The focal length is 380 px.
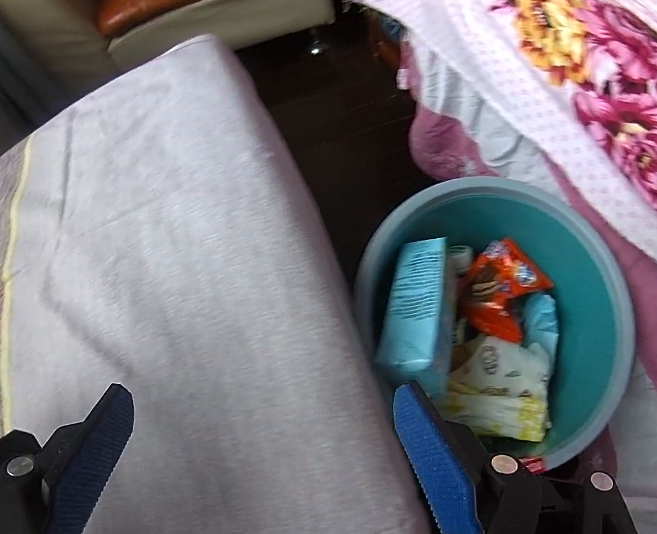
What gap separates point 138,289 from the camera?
0.233 meters

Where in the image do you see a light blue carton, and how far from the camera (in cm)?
(414, 316), 26.0 cm

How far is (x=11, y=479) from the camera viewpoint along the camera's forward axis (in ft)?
0.163

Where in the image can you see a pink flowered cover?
(612, 49)

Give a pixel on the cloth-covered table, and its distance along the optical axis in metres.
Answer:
(172, 285), 0.232 metres

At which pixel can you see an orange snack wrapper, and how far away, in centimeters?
(500,291), 32.0 centimeters

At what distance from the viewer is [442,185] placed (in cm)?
30.7

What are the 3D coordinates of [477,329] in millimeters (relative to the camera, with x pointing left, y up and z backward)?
(-135, -53, -322)

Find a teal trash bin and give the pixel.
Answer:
(594, 285)

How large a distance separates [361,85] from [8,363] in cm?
110.8

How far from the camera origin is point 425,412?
9.9 centimetres

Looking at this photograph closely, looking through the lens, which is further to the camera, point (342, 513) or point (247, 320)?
point (247, 320)

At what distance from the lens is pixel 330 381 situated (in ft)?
0.638

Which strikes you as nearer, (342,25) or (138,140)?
(138,140)

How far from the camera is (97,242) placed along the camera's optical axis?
255mm

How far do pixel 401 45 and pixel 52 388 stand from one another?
2.337ft

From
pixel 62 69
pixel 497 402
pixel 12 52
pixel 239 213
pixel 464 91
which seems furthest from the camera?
pixel 62 69

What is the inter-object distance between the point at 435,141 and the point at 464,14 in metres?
0.240

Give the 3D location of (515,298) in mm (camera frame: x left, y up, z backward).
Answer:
(-173, -26, -321)

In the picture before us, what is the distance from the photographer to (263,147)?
0.913 ft

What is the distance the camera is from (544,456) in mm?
209

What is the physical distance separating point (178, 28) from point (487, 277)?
97.3 cm
